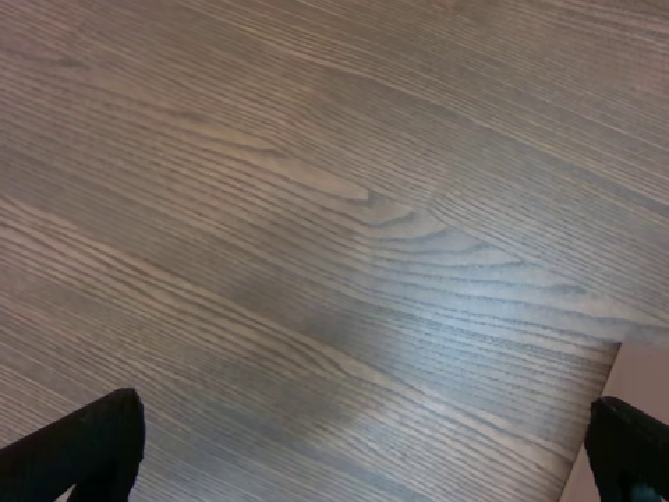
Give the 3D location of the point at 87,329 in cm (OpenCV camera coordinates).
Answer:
(-18.5, 5.9, 35.3)

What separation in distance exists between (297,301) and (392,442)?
12.6cm

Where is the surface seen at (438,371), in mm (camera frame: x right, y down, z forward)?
(79, 91, 338)

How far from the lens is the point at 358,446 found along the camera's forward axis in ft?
1.094

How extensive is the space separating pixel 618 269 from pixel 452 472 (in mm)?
204

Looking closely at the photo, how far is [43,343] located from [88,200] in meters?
0.113

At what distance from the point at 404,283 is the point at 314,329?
0.078 m

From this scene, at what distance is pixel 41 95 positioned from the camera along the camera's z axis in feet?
1.244

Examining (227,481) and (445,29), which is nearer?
(227,481)

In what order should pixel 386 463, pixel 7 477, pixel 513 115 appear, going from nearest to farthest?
pixel 7 477 < pixel 386 463 < pixel 513 115

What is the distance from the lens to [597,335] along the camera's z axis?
13.23 inches

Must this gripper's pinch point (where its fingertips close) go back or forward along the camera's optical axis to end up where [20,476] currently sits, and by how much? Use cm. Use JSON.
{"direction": "back", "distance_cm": 2.8}

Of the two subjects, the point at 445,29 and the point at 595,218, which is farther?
the point at 445,29

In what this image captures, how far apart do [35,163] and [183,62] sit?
0.461 feet

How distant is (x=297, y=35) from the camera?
378mm

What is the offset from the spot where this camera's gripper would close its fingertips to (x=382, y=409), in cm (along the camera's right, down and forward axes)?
(3.0, 8.4, 24.1)

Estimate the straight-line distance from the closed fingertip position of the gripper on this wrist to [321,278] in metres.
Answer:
0.257

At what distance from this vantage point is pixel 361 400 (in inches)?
13.29

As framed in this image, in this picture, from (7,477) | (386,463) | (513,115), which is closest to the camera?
(7,477)

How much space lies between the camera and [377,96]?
1.209 ft

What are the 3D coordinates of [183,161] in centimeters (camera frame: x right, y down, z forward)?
(-11.8, -7.1, 36.7)

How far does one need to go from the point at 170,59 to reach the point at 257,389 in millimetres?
273

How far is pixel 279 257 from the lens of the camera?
35.4cm

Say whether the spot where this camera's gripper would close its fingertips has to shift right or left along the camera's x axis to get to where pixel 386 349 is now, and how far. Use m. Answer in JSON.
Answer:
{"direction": "right", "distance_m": 0.033}

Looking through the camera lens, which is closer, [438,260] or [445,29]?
[438,260]

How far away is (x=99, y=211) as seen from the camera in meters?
0.364

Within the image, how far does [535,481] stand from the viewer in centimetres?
32.4
